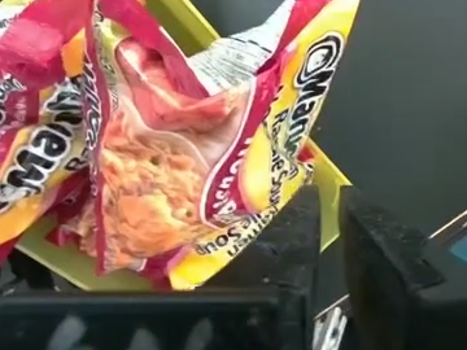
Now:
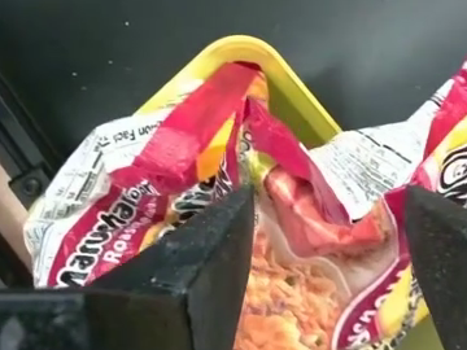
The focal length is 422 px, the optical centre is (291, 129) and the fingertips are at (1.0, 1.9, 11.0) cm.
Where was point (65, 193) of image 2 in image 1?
out of view
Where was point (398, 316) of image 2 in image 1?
[264, 191]
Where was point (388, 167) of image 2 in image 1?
[251, 59]
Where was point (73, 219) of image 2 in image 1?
out of view
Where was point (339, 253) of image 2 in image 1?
[190, 129]
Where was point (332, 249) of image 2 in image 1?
[182, 123]
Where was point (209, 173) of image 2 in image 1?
[77, 68]
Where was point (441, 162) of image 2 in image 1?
[303, 54]
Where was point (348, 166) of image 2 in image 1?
[219, 67]
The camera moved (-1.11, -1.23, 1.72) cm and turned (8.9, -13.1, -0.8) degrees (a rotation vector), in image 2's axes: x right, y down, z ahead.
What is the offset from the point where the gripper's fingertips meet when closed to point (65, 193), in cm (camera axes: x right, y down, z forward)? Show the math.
Match in image 1: out of view, so can't triangulate
Estimated depth ≈ 14.5 cm
Right of the camera = (x - centre x) × depth / focal length = (65 - 291) × 14.5 / 422 = -7.8 cm
Down from the camera = (y - centre y) × depth / focal length = (193 - 129) × 14.5 / 422 = 2.2 cm
From the fingertips = (right, down, depth) - fingertips = (-7.8, 2.2, 14.5) - (1.0, 1.9, 11.0) = (-8.8, 0.3, 3.5) cm
Between the fingers? no
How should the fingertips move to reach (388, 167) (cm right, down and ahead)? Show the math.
Match in image 1: (251, 59)
Lens distortion: small
With the camera's turn undone = (251, 59) rotated by (-8.9, 13.1, 0.8) degrees = (349, 125)
Disparity in y = 125 - 167 = -42 px
Pixels from centre = 125 - 129 = -4 px
Depth = (focal length × move down - pixels from centre × move ahead) / disparity = (422 × (-1.23) - (-4) × 1.72) / (-42) = (-519.06 - (-6.88)) / (-42) = -512.18 / (-42) = 12.2 cm
Right of the camera = (x - centre x) × depth / focal length = (388 - 291) × 12.2 / 422 = 2.8 cm
Down from the camera = (y - centre y) × depth / focal length = (167 - 129) × 12.2 / 422 = 1.1 cm
From the fingertips = (right, down, depth) - fingertips = (2.8, 1.1, 12.2) - (1.0, 1.9, 11.0) = (1.8, -0.8, 1.2) cm
Between the fingers? maybe
